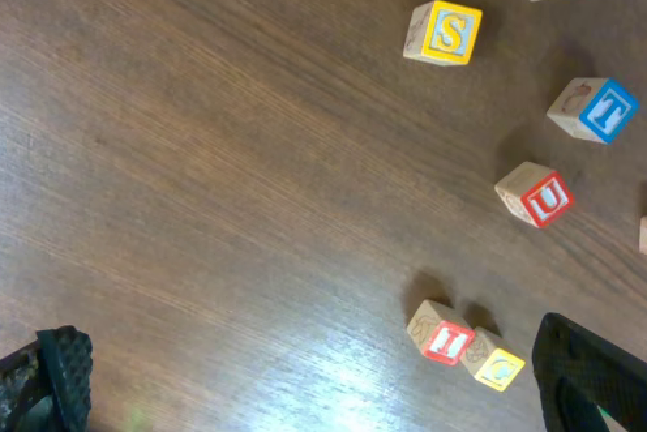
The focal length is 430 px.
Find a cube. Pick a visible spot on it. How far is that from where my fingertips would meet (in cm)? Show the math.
Where the fingertips would meet: pixel (295, 348), depth ≈ 9.5 cm
Cube: pixel (592, 110), depth ≈ 26.4 cm
Forward = object depth − fingertip depth = 26.4 − 9.5 = 16.9 cm
Right of the fingertips ≈ 18.6 cm
Down from the fingertips ≈ -8.9 cm
Straight-line distance = √(forward² + right² + down²) = √(16.9² + 18.6² + (-8.9)²) = 26.7 cm
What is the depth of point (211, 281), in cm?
30.1
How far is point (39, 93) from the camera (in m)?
0.253
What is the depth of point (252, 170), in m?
0.281
